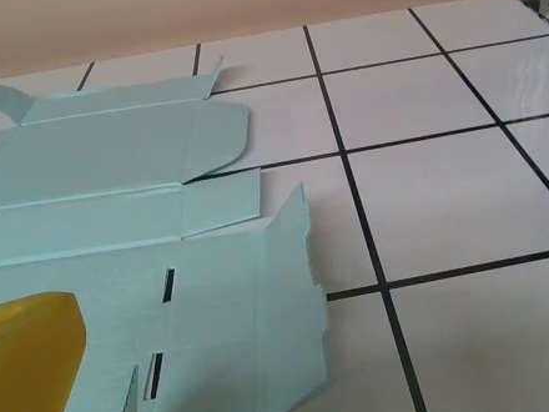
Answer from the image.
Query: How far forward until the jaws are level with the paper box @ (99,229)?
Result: Approximately 6.1in.
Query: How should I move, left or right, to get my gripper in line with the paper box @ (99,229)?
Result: Left.
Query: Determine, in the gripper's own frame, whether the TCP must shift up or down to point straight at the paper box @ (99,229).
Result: Down.
